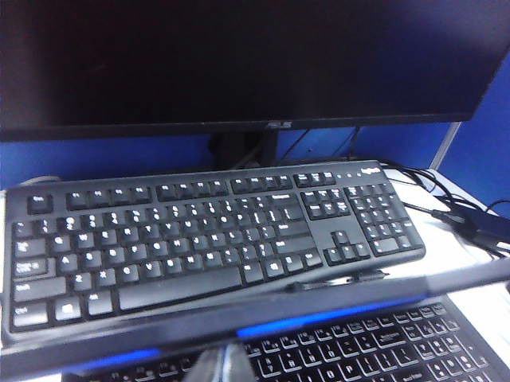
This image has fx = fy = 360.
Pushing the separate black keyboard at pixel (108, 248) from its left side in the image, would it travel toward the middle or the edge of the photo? the middle
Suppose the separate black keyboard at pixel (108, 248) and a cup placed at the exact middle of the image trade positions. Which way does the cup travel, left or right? left
